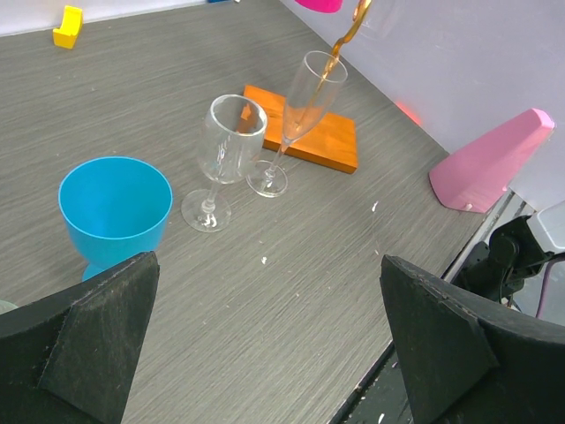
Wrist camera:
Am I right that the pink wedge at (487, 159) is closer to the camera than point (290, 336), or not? No.
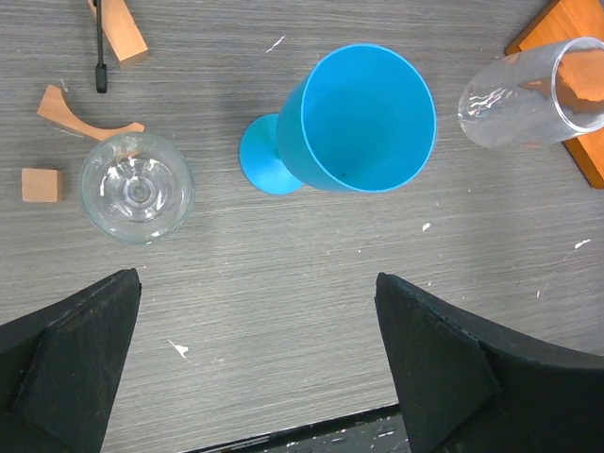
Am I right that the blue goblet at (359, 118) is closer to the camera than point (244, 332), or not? Yes.
